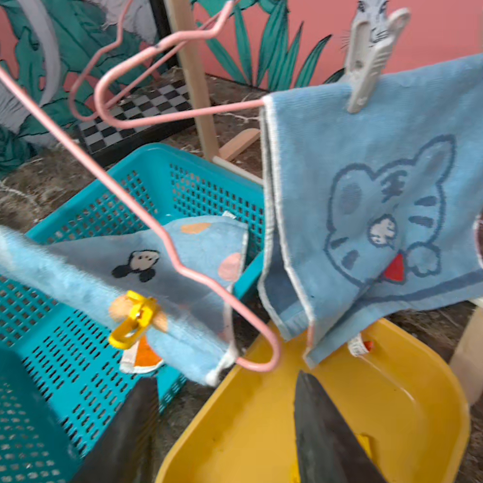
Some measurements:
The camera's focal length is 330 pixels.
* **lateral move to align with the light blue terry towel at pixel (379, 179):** Right by 13.8 centimetres.
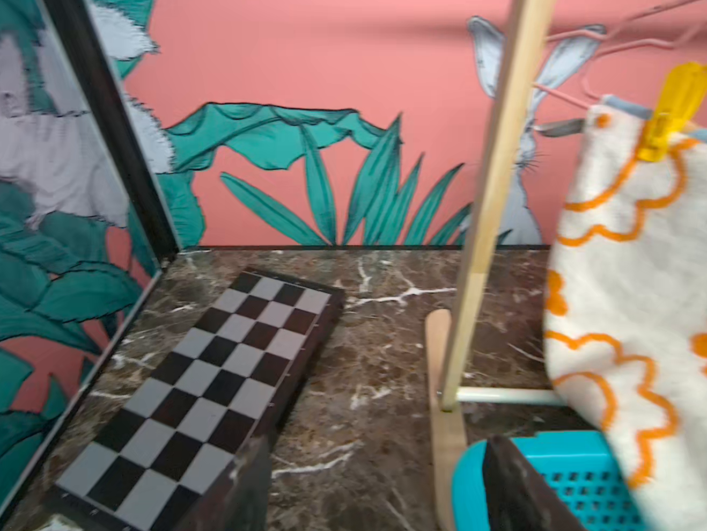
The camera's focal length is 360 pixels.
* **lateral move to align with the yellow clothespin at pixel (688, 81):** Right by 20.2 centimetres.
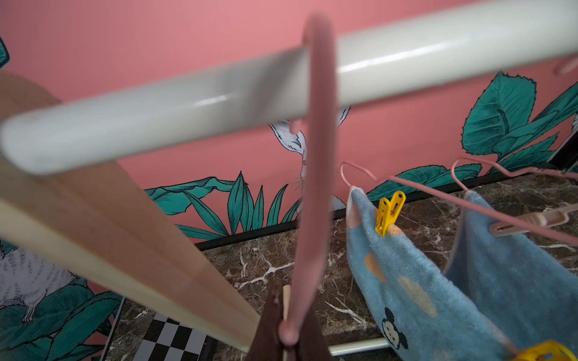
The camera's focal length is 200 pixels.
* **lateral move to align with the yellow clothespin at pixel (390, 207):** Right by 11.5 centimetres.
